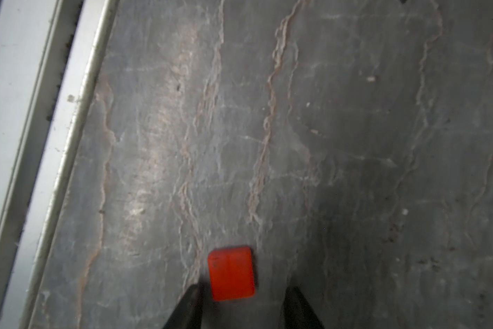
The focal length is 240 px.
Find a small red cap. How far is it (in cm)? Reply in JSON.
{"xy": [231, 273], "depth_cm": 9.1}
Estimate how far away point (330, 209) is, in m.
0.10
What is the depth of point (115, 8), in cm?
9.1
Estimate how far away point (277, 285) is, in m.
0.10
